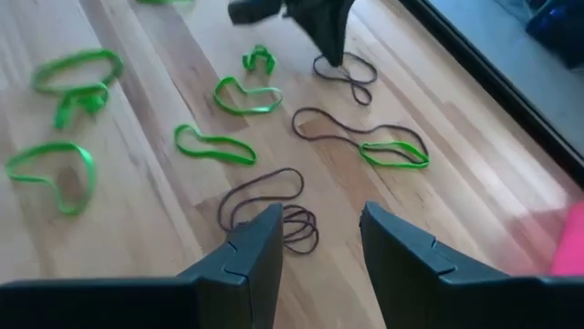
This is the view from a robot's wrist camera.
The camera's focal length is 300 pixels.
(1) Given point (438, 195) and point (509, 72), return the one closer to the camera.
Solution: Pretty sure it's point (438, 195).
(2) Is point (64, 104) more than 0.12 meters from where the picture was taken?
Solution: Yes
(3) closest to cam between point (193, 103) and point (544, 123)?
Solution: Point (193, 103) is the nearer one.
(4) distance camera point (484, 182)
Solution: 0.324 meters or so.
